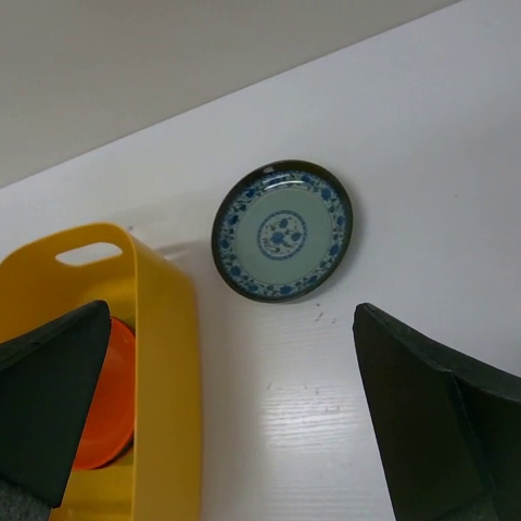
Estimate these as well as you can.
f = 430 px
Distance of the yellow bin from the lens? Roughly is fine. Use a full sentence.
The camera's distance to the yellow bin comes out to 32 centimetres.
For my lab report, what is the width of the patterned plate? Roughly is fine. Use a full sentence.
The width across the patterned plate works out to 15 centimetres.
